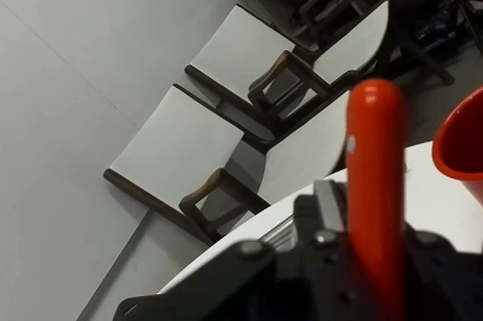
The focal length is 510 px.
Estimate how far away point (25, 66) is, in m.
1.608
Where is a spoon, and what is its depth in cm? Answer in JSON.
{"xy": [375, 149], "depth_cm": 11.6}
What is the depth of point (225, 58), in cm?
214.6
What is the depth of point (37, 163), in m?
1.526
